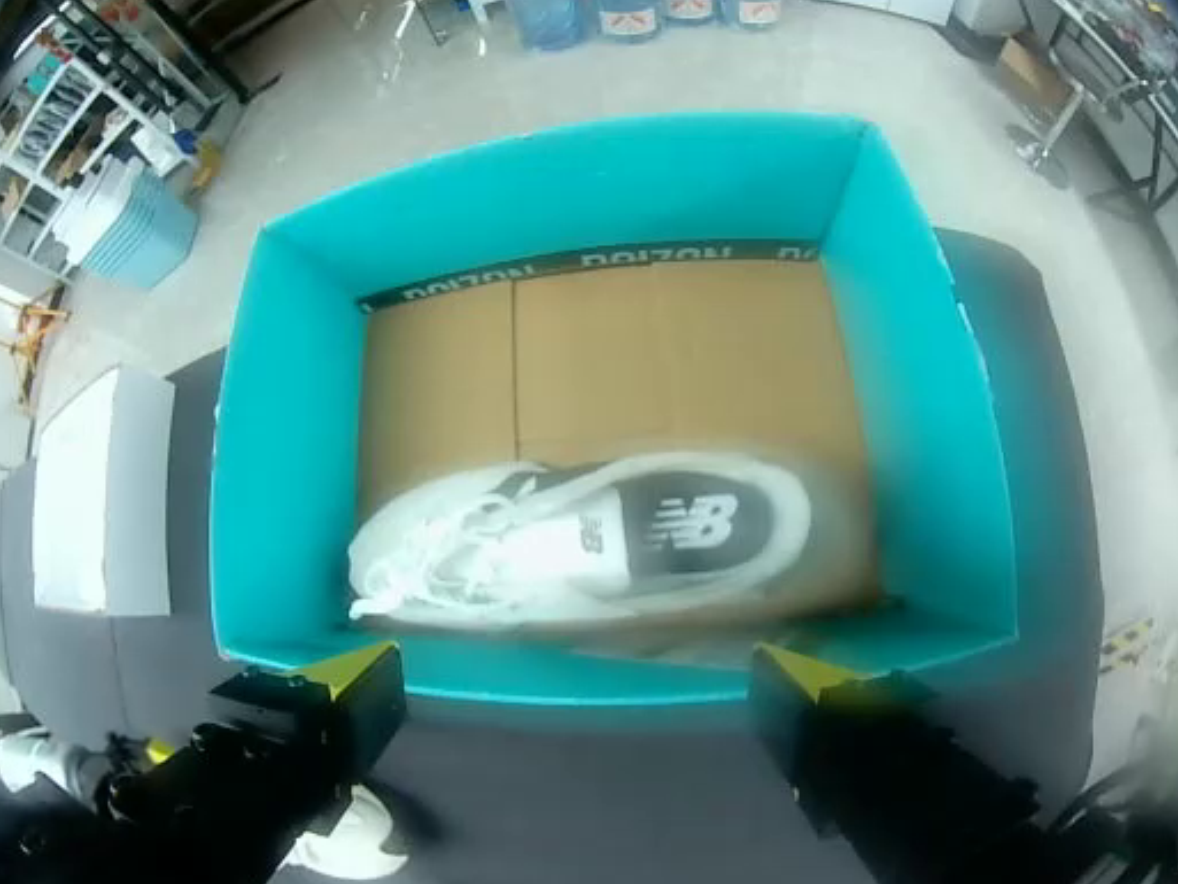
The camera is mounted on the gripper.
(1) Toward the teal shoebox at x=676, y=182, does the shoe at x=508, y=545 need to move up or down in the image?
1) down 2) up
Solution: 2)
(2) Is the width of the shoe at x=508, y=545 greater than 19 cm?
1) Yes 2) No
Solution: 2)
